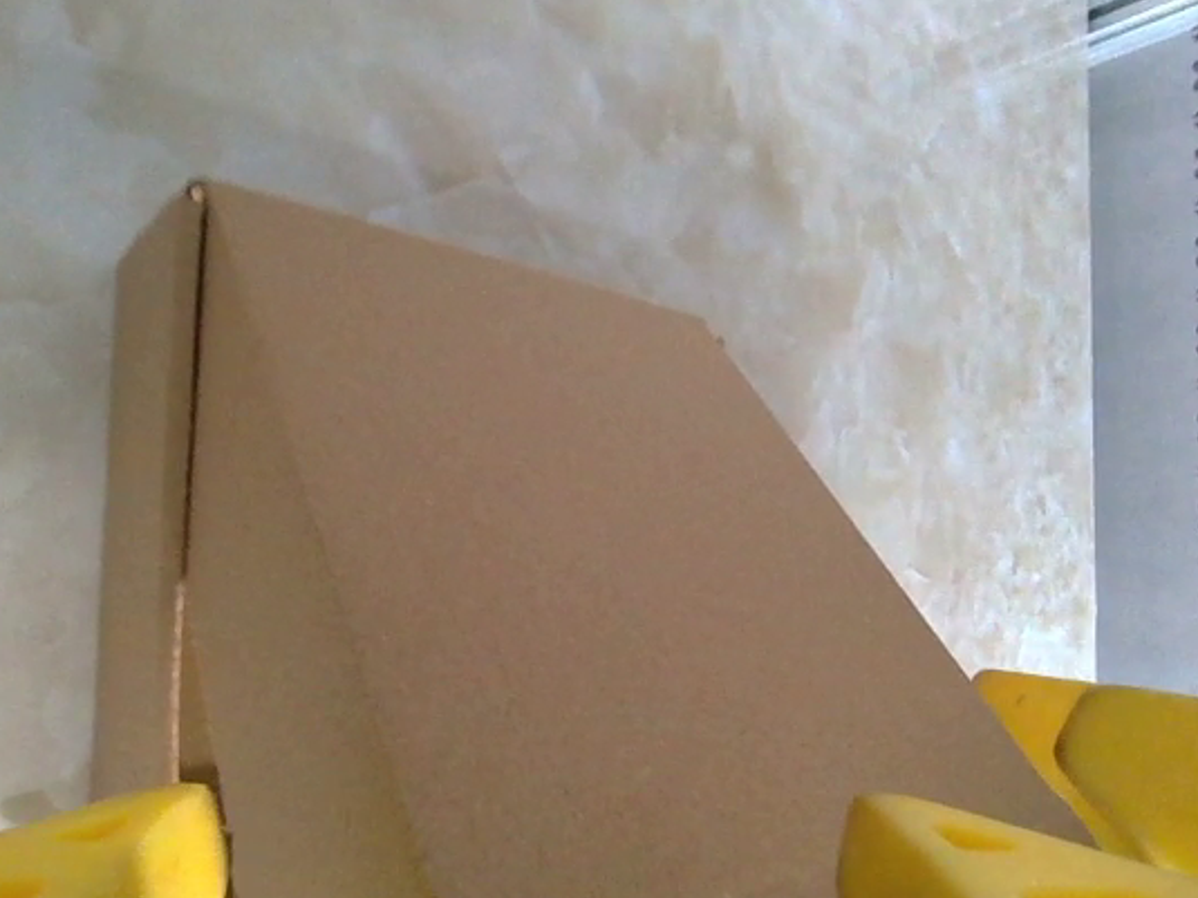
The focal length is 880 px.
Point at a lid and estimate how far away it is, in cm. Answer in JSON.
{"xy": [563, 643], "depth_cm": 13.6}
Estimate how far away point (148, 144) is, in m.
0.21
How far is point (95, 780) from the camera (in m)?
0.20
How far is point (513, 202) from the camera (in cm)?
27.6
